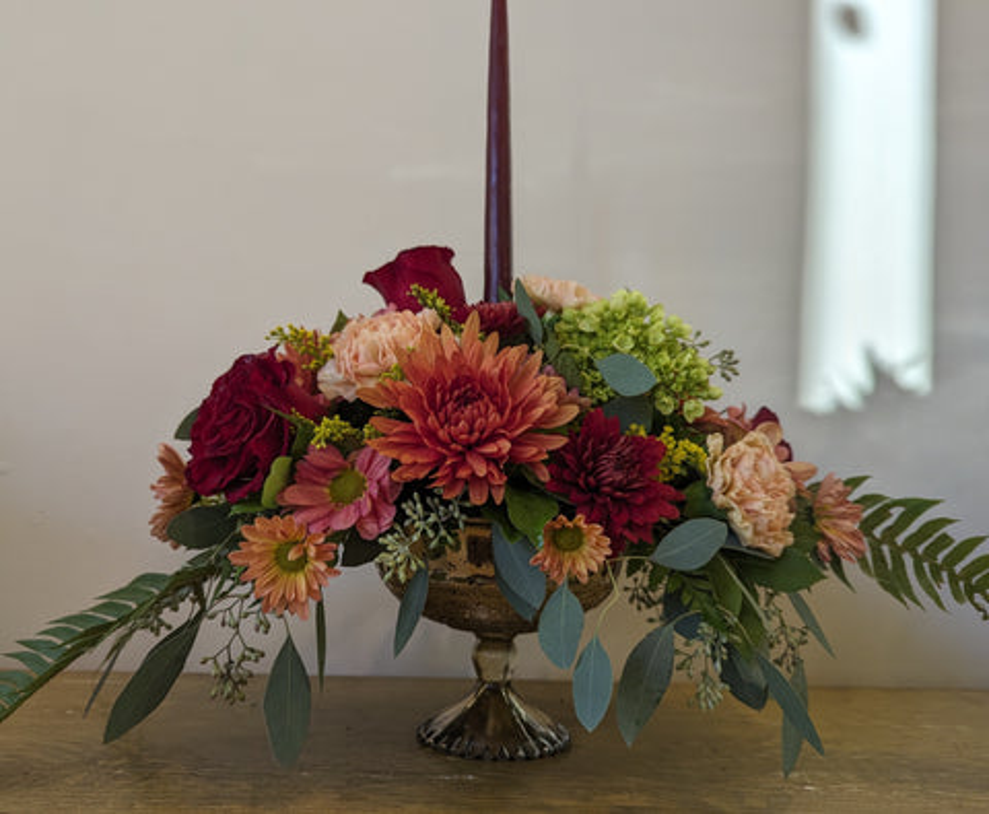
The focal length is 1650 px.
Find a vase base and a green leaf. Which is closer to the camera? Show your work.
Vase base: pixel (493, 728), depth ≈ 100.4 cm
Green leaf: pixel (287, 705), depth ≈ 89.1 cm
Compare the depths: 89.1 < 100.4
Closer: green leaf
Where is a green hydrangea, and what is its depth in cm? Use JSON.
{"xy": [641, 345], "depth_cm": 92.5}
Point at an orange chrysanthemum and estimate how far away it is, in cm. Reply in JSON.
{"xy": [468, 413], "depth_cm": 85.1}
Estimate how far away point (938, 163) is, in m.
1.280
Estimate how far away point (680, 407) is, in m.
0.948
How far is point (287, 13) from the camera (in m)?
1.252
